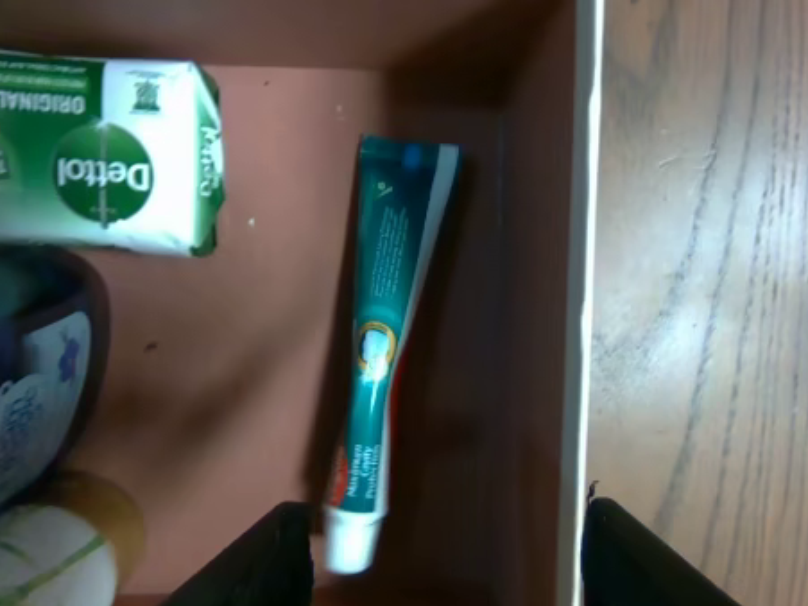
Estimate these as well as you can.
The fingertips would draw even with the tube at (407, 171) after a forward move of 4.7 inches.
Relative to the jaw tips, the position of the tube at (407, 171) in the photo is higher.
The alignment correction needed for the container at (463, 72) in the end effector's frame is 0.4 inches to the right and 2.5 inches up.
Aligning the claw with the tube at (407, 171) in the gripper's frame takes 0.3 inches to the left and 1.3 inches up.
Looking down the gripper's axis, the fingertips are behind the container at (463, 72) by 5.5 inches.
